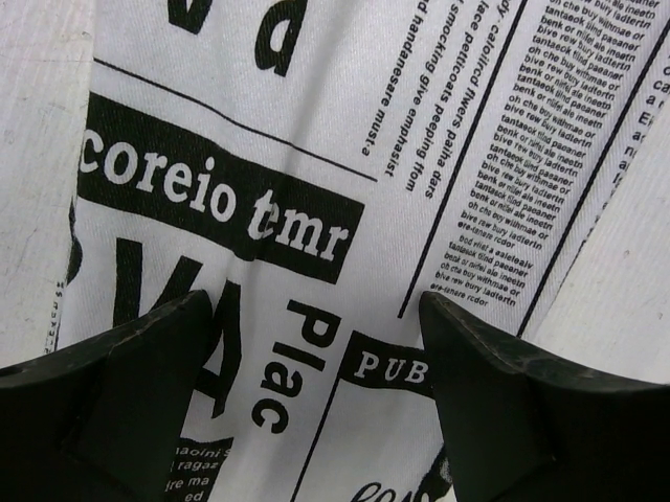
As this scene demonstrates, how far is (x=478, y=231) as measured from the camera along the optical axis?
15.6 cm

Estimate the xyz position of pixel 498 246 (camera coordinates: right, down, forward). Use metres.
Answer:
(0.067, -0.003, 0.159)

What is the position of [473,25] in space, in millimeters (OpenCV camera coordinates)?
(50, -79, 139)

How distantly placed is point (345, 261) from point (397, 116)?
0.054m

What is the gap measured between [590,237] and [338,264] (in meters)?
0.109

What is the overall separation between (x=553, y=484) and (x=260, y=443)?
122mm

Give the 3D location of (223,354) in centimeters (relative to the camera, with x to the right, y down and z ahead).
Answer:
(-3.8, 3.6, 15.0)

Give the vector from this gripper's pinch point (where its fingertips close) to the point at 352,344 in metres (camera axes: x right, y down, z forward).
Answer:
(0.015, 0.018, 0.009)

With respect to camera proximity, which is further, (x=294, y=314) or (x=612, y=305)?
(x=612, y=305)

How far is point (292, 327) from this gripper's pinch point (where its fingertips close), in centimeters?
1.4

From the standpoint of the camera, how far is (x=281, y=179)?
14.0cm

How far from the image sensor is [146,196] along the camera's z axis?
0.132 metres

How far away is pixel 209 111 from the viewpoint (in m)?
0.130

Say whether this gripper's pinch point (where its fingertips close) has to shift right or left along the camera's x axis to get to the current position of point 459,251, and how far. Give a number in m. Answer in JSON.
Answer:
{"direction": "right", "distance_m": 0.056}

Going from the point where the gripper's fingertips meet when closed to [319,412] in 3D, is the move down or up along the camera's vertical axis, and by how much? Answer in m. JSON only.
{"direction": "down", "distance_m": 0.046}

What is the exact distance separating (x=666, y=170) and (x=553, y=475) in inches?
6.41

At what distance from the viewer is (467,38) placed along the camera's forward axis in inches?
5.52

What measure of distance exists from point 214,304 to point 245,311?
0.011 meters

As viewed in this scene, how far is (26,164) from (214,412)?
0.108m

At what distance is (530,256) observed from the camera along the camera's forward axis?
16.3 centimetres

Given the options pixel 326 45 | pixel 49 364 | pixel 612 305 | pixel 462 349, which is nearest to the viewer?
pixel 49 364

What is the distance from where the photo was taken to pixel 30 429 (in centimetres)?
6.3

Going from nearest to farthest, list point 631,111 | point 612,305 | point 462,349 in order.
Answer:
point 462,349, point 631,111, point 612,305

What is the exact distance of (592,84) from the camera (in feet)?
0.483

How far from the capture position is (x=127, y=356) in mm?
92

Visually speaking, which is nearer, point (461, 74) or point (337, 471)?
point (461, 74)

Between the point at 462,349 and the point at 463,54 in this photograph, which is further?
the point at 463,54
